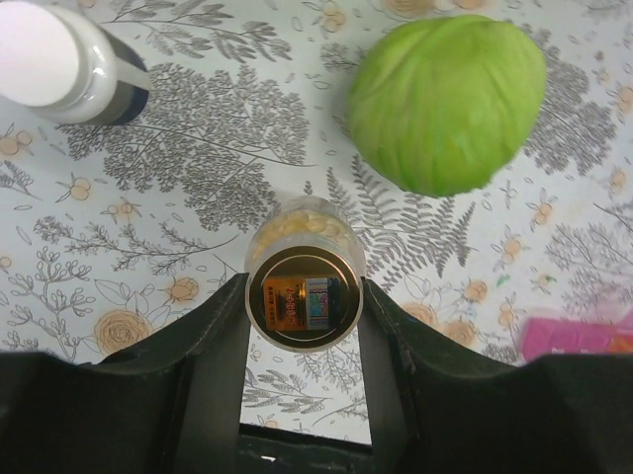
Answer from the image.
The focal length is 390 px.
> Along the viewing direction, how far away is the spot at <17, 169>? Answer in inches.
9.5 in
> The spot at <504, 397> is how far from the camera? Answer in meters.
0.044 m
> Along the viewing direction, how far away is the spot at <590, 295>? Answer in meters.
0.315 m
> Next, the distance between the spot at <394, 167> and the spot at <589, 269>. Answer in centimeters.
22.1 cm
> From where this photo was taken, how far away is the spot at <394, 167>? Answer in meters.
0.199 m
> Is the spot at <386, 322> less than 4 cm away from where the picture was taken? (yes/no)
no
